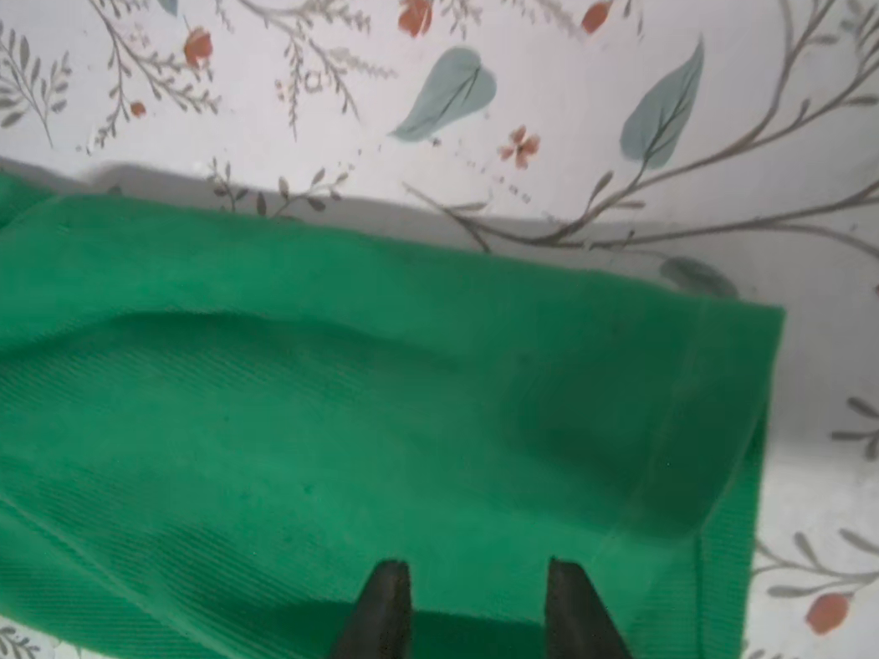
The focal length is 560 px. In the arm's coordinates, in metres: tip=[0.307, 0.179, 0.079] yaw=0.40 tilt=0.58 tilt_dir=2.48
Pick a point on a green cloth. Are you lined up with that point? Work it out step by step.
Green cloth: pixel (113, 419)
Going straight down, the gripper lands at: (530, 499)
Gap right in the image ~ -0.121 m
Gap up in the image ~ 0.013 m
Image right, in the arm's axes = (cos(yaw), sin(yaw)) = (cos(0.40), sin(0.40)) = (0.921, 0.389)
Image up, in the arm's axes = (-sin(yaw), cos(yaw)) = (-0.389, 0.921)
Move = gap right * image right + gap up * image up = -0.121 * (0.921, 0.389) + 0.013 * (-0.389, 0.921) = (-0.116, -0.035) m
Target = tip + move = (0.307, 0.179) + (-0.116, -0.035) = (0.191, 0.144) m
Length of the move = sqrt((-0.116)**2 + (-0.035)**2) = 0.121 m
Lined up (within 0.02 m)? 0.121 >= 0.02, so no
